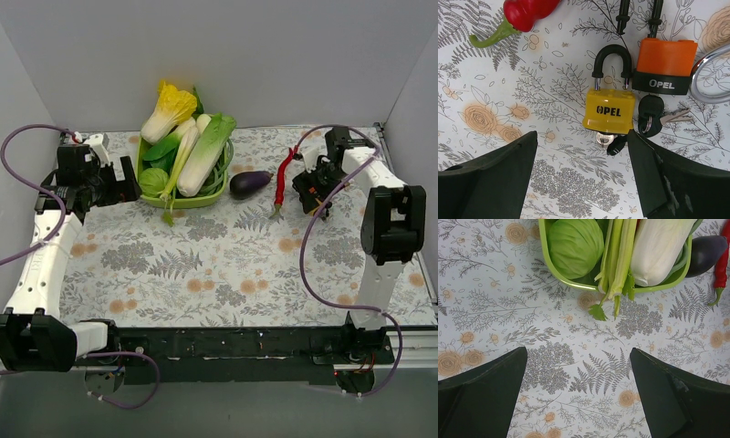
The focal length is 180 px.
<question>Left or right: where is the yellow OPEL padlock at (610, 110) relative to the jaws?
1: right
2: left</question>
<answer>1: right</answer>
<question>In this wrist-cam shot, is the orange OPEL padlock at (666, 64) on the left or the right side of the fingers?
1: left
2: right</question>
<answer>2: right</answer>
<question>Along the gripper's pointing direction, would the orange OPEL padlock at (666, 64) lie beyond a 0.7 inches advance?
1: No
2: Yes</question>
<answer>2: Yes</answer>
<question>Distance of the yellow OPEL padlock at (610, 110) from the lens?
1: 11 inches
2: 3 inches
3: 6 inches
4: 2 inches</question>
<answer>3: 6 inches</answer>
